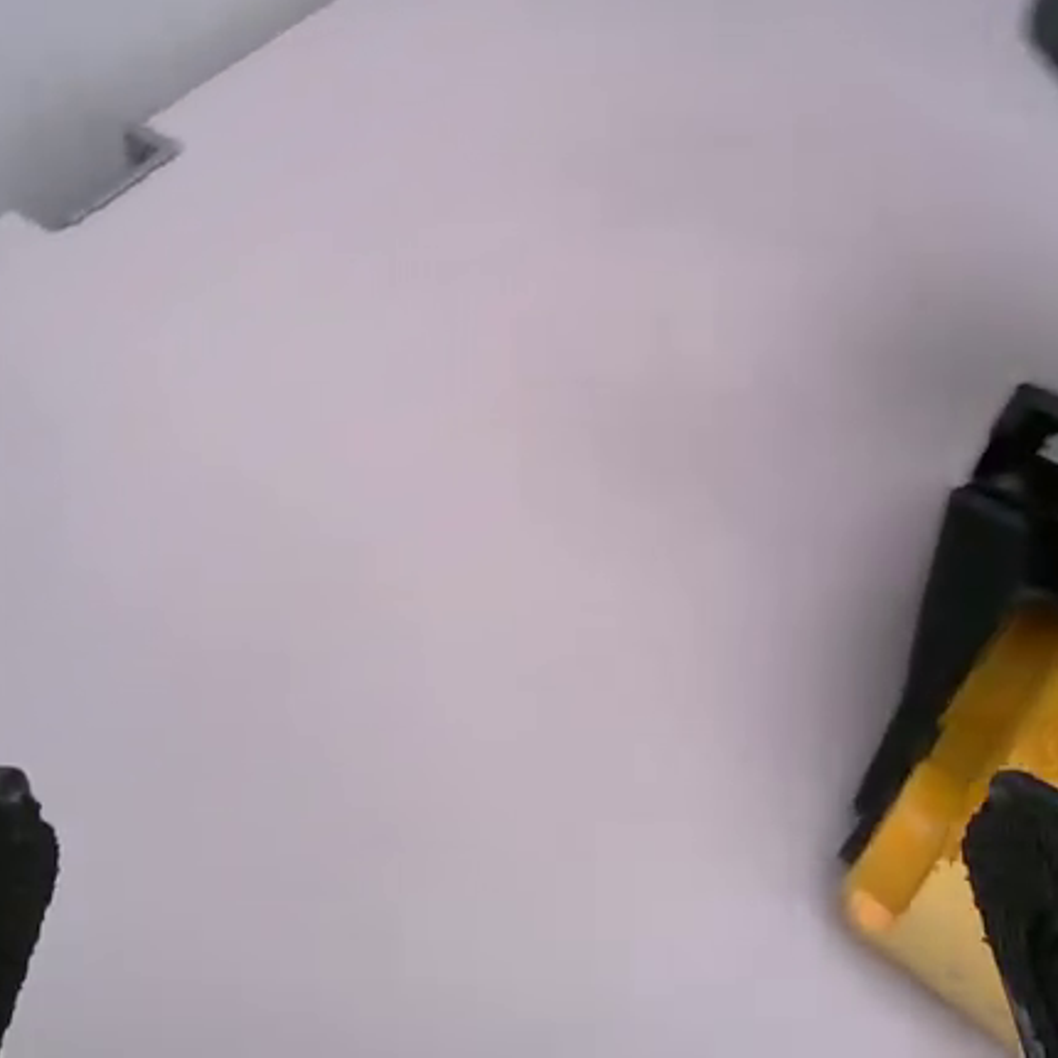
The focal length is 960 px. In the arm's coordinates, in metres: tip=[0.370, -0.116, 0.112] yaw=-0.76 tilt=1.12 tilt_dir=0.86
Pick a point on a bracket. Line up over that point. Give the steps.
Bracket: at (107, 175)
Spot straight below the gripper: (574, 1037)
Error right in the image: about -0.179 m
Error up in the image: about 0.317 m
Image right, in the arm's axes = (cos(yaw), sin(yaw)) = (cos(-0.76), sin(-0.76)) = (0.725, -0.689)
Image up, in the arm's axes = (-sin(yaw), cos(yaw)) = (0.689, 0.725)
Move = error right * image right + error up * image up = -0.179 * (0.725, -0.689) + 0.317 * (0.689, 0.725) = (0.089, 0.353) m
Goal = tip + move = (0.370, -0.116) + (0.089, 0.353) = (0.459, 0.237) m
Distance to move = sqrt(0.089^2 + 0.353^2) = 0.364 m
Already lined up (within 0.02 m)? 0.364 >= 0.02, so no
